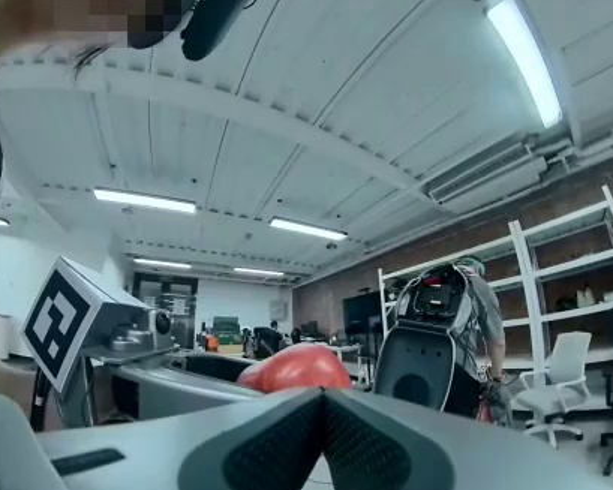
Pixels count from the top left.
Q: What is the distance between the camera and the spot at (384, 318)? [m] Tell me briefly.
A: Looks like 2.8 m.
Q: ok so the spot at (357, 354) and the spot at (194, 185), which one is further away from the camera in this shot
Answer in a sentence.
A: The spot at (357, 354) is further away.
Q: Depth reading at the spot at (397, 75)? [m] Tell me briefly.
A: Close to 1.3 m.
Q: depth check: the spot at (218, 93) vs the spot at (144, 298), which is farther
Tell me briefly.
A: the spot at (144, 298)
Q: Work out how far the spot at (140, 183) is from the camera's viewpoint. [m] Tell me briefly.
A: Close to 2.4 m.
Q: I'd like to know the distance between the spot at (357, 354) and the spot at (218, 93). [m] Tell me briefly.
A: About 3.8 m, straight-line.
